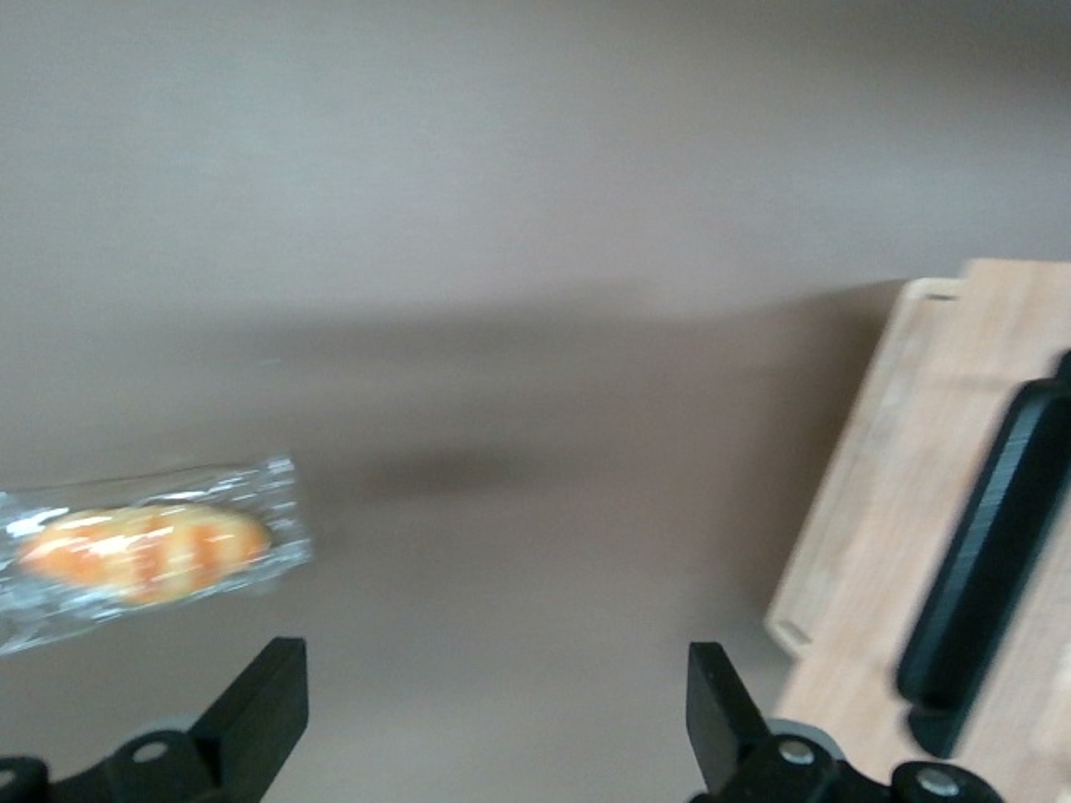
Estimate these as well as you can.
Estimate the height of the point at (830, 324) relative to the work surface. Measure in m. It's 0.000 meters up.
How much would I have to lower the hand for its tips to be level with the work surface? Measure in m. The drop is 0.325 meters.
